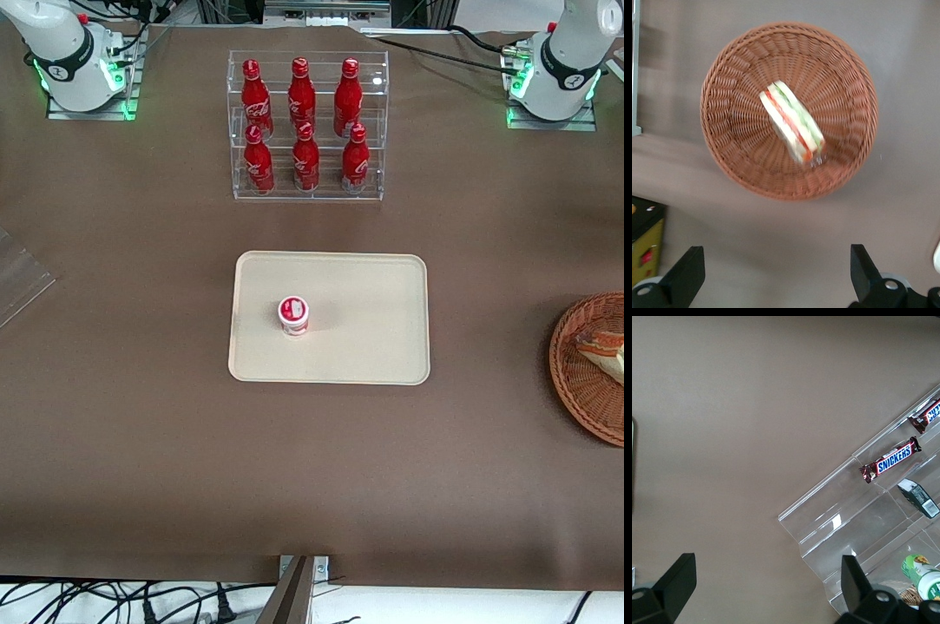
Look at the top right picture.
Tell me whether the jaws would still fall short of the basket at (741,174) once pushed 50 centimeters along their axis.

no

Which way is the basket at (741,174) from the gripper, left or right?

left

